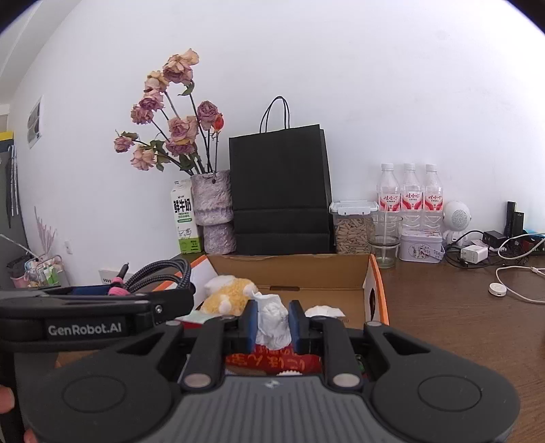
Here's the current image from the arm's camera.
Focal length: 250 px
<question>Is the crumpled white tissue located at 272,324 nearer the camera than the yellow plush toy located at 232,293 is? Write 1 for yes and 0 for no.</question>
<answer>1</answer>
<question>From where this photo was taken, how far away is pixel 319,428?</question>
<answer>4.0 centimeters</answer>
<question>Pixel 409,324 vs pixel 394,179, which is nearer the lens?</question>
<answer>Pixel 409,324</answer>
